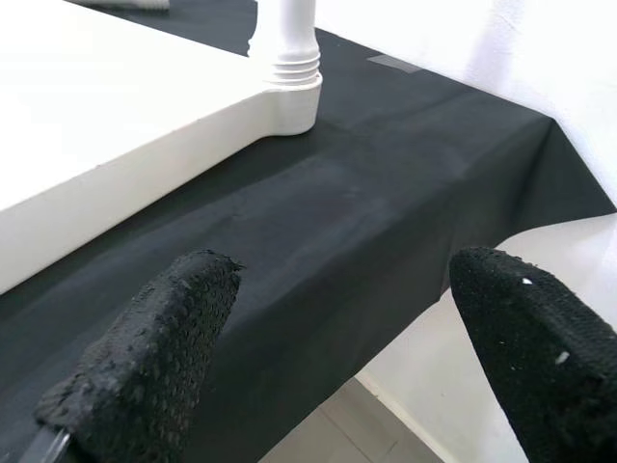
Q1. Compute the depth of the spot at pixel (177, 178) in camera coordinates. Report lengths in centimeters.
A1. That's 23.1 centimeters.

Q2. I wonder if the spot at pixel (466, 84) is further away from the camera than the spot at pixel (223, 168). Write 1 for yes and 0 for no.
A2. 1

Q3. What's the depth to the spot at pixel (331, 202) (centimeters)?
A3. Maybe 23.3 centimeters.

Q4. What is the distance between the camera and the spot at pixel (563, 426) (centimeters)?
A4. 6.3 centimeters or so.

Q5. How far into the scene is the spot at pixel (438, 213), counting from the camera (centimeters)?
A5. Its depth is about 26.3 centimeters.

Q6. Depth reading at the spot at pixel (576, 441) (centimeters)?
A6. The camera is 6.0 centimeters from the spot at pixel (576, 441).

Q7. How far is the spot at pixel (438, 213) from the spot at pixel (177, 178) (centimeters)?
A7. approx 16.9 centimeters

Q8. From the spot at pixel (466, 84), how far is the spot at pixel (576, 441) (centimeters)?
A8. approx 42.7 centimeters

